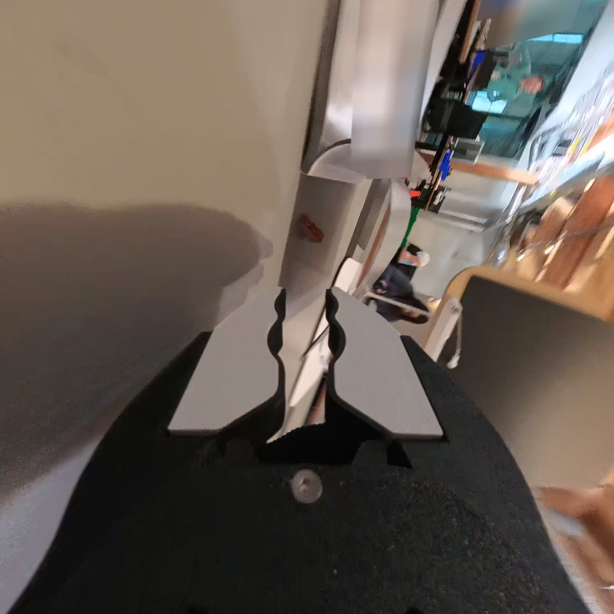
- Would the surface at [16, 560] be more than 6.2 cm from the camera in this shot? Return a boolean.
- True
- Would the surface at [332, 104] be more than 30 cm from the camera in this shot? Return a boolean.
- False
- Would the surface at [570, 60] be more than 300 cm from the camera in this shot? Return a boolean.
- True
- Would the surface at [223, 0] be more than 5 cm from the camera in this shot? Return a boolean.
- True
